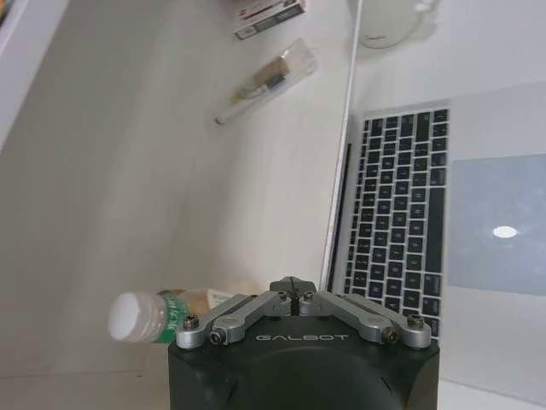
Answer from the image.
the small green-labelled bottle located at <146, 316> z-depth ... 267 millimetres
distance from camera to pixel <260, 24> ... 626 millimetres
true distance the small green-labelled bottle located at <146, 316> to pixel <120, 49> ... 412 millimetres
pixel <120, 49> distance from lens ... 492 millimetres
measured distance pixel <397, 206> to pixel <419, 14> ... 269 millimetres
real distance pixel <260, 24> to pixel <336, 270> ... 489 millimetres
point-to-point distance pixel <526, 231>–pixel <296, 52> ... 428 millimetres
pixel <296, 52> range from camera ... 559 millimetres
